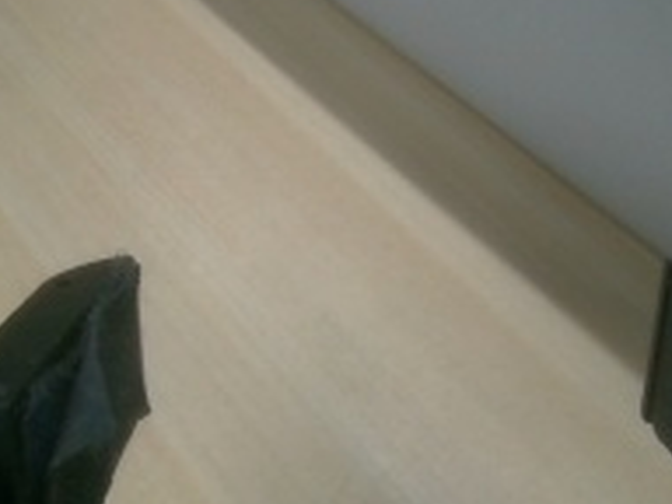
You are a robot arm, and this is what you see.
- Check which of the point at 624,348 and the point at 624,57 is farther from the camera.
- The point at 624,348
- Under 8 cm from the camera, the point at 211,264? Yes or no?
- No
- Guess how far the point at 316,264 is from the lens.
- 19.9 cm
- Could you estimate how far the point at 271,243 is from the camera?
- 20.2 cm
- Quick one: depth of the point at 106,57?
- 23.9 cm
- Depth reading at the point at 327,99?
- 22.9 cm
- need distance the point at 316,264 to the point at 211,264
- 2.7 cm
